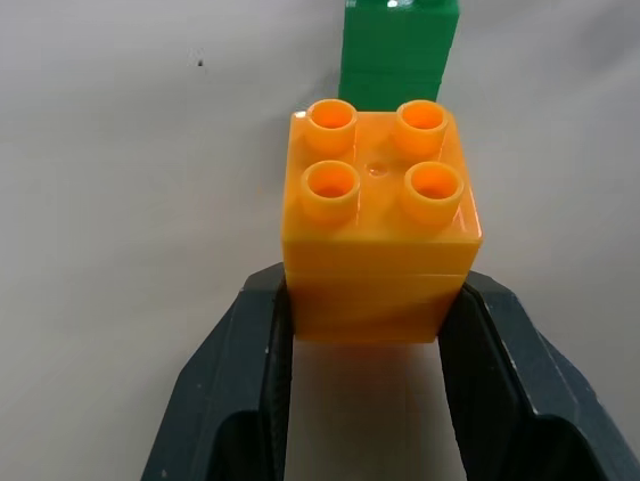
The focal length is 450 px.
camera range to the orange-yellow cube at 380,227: 2.9 inches
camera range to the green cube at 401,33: 4.8 inches
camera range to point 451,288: 3.1 inches
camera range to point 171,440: 2.3 inches
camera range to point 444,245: 2.8 inches
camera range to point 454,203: 2.7 inches
